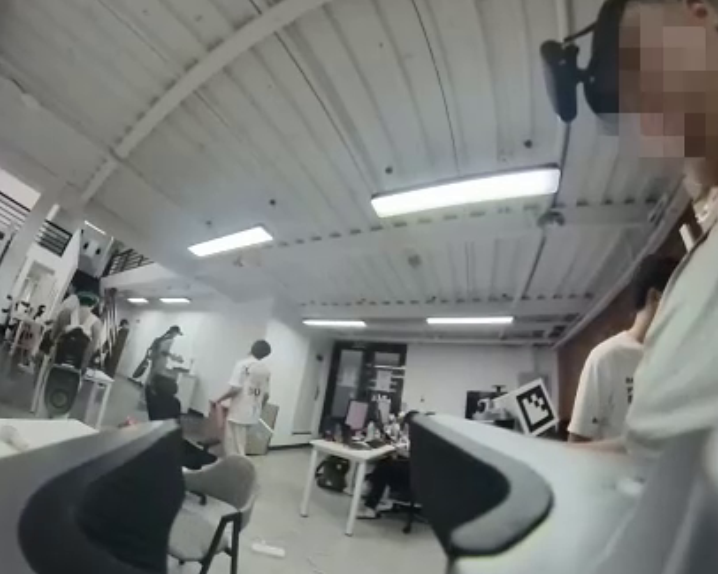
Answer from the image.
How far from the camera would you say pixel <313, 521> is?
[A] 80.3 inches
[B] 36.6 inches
A
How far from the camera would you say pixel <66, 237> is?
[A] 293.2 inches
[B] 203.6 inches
B
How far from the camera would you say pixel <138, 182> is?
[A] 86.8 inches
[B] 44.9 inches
A
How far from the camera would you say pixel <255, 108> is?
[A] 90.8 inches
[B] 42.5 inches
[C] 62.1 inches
C
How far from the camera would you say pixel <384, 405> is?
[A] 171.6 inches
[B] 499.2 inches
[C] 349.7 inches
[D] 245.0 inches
A
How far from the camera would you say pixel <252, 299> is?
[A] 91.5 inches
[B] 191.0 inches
B
